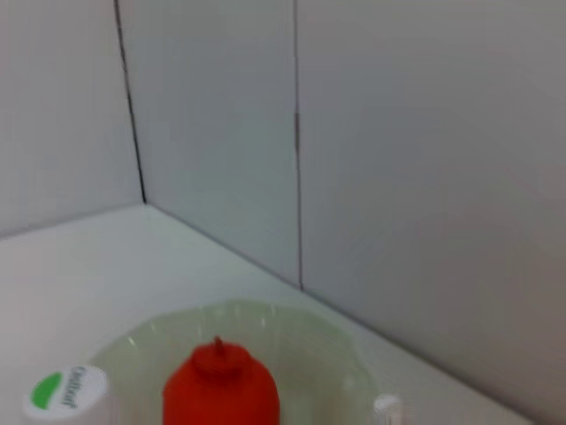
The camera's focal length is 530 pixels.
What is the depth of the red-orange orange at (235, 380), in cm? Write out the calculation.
Actual span ~ 7.8 cm
Edge pixels: (167, 380), (273, 380)
Span in the image = 273 - 167 = 106 px
Distance = focal length * actual span / span in the image = 530 * 7.8 / 106 = 39.0 cm
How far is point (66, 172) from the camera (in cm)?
80.5
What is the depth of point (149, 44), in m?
0.726
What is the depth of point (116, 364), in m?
0.421
